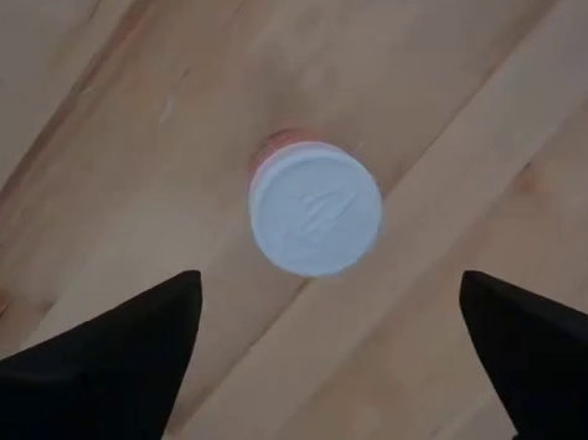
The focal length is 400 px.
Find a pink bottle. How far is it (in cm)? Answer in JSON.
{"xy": [314, 207], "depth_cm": 11.9}
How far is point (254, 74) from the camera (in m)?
0.177
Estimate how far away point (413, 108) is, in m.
0.191
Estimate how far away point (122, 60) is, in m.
0.169
